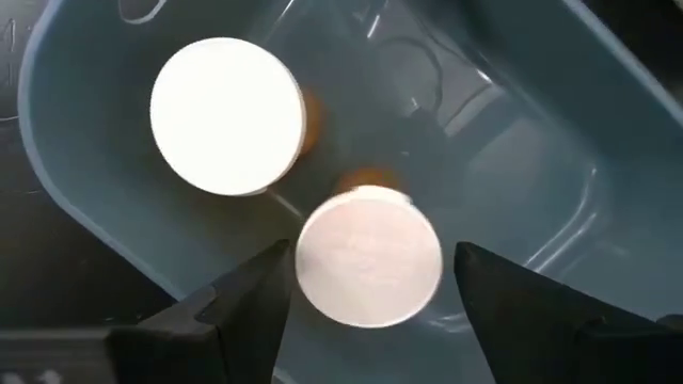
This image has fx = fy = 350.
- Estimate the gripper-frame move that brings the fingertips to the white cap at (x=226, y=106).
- 0.044 metres left, then 0.046 metres up, then 0.006 metres forward
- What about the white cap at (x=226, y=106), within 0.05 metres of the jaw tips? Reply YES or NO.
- NO
